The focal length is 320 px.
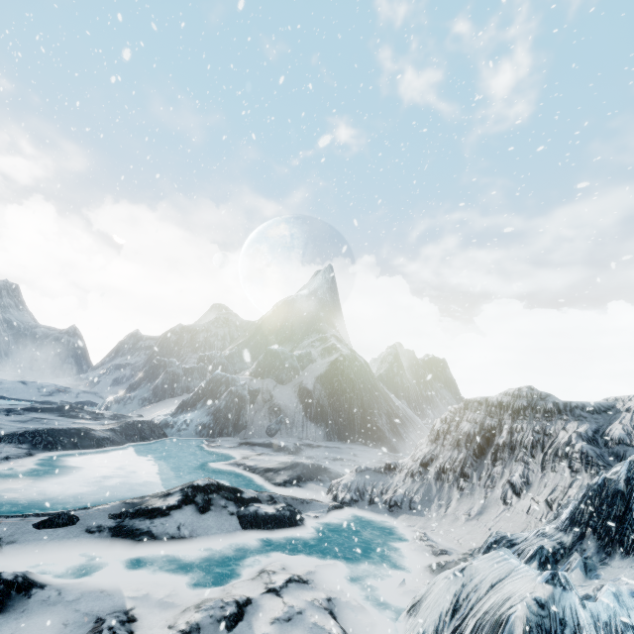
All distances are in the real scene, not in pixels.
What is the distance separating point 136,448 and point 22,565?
15.3m

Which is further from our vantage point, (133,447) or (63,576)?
(133,447)

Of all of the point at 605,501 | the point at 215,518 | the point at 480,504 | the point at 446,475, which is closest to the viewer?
the point at 605,501

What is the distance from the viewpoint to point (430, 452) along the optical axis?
13664 mm

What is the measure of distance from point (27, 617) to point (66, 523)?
334 cm

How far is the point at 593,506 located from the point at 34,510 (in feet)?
47.5

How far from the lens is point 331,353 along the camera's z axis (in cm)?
4516

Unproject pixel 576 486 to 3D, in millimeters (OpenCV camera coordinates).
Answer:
(7738, 5075, 9469)

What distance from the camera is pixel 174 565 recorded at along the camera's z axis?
6977 mm

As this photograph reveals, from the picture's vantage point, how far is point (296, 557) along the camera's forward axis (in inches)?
306

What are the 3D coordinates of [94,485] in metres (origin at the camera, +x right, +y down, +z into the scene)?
(-8.45, 6.42, 12.05)

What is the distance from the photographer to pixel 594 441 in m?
10.5

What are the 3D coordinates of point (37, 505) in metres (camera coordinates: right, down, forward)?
(-8.41, 5.67, 9.53)

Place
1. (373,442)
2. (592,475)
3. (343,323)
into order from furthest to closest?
(343,323), (373,442), (592,475)

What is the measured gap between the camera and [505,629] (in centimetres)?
405

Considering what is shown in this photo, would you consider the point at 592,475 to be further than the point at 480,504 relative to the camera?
No

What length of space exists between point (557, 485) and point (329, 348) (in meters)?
36.8

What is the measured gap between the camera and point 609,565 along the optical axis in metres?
6.08

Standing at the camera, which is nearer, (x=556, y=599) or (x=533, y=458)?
(x=556, y=599)

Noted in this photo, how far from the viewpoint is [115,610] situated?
4902 mm

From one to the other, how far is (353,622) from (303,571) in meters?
1.70

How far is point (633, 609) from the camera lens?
15.2ft

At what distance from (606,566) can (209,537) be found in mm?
8559
